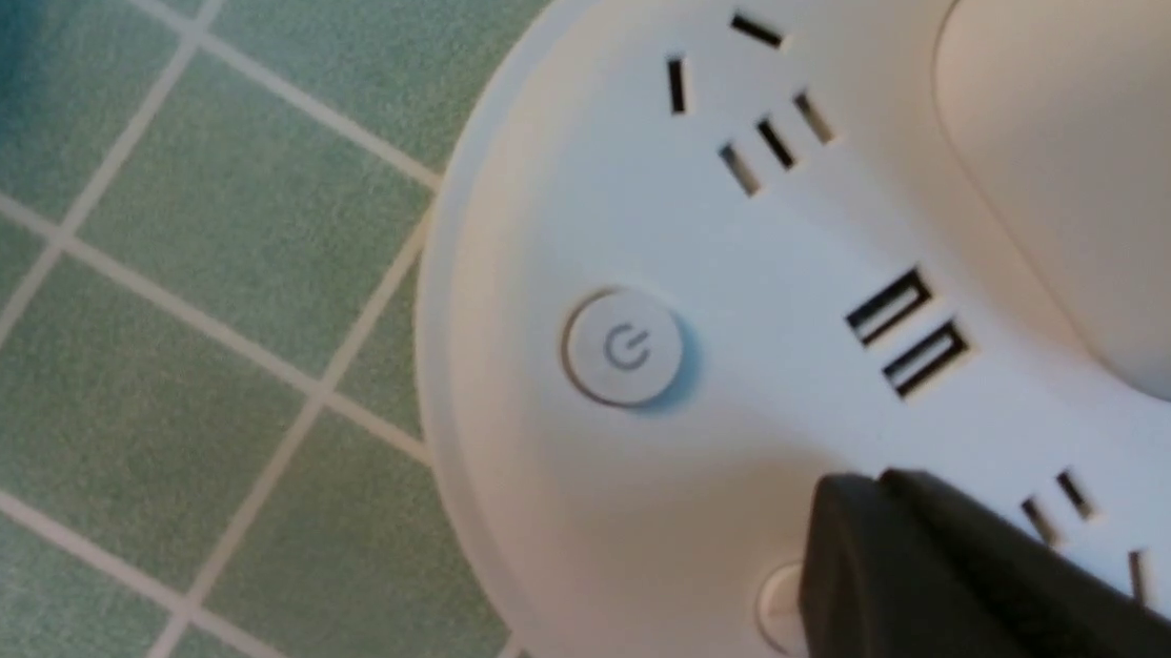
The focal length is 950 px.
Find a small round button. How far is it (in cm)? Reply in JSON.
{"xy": [621, 340], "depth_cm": 12.4}
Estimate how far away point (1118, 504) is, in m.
0.129
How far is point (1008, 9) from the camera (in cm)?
11.7
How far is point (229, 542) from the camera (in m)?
0.149
